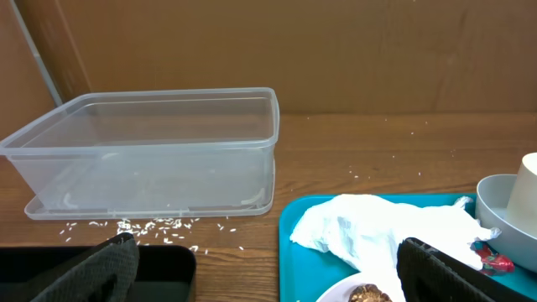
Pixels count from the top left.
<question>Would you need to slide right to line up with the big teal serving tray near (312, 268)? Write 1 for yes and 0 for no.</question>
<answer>1</answer>
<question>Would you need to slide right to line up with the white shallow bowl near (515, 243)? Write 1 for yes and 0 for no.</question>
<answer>1</answer>
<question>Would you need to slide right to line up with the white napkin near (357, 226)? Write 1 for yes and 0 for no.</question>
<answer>1</answer>
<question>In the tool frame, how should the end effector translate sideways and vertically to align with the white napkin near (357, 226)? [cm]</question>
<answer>8cm to the right, 11cm down.</answer>
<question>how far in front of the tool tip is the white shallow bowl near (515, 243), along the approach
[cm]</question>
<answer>12cm.</answer>
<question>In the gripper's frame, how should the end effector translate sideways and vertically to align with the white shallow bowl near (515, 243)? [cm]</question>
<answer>23cm to the right, 12cm down.</answer>
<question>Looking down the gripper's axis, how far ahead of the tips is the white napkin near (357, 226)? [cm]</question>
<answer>13cm.</answer>
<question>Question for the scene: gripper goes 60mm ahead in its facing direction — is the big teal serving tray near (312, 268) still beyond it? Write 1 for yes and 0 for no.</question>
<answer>1</answer>
